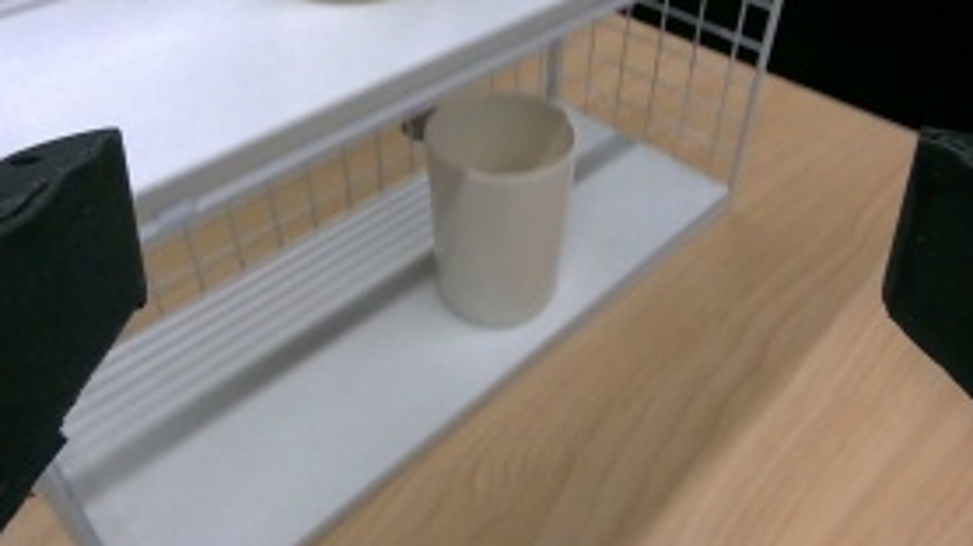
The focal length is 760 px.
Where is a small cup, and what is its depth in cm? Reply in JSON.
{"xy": [498, 204], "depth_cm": 33.5}
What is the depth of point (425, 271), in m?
0.423
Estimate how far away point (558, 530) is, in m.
0.324
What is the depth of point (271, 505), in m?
0.317
